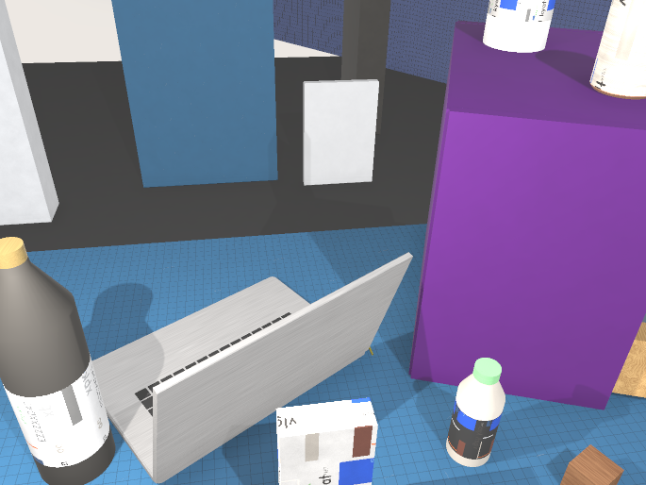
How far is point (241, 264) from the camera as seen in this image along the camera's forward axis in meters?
1.062

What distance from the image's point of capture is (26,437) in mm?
646

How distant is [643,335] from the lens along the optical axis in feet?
2.946

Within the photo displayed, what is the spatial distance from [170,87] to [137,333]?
211.0 cm

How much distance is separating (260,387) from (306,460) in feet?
0.491

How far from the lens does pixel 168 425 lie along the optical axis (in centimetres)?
59.3

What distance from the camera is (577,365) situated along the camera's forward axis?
0.763m

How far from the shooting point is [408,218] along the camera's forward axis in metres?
2.840

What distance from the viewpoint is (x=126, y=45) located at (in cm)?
264.9

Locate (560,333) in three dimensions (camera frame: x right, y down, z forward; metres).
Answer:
(0.303, 0.116, 0.741)

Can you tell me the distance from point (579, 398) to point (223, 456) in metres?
0.482

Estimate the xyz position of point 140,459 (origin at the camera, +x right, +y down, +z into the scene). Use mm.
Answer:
(-219, 261, 706)

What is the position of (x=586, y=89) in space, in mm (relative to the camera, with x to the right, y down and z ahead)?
(310, -180, 688)

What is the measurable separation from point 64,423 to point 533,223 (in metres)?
0.561

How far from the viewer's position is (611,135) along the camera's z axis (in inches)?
23.42

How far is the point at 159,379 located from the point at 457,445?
40.7 centimetres

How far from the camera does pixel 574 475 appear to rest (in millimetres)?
671

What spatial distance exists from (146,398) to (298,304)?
280mm

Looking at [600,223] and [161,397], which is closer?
[161,397]
